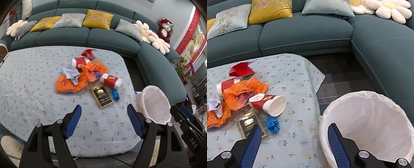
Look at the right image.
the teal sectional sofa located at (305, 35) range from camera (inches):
37.3
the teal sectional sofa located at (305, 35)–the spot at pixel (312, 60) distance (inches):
15.4
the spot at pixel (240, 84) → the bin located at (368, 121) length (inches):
17.2
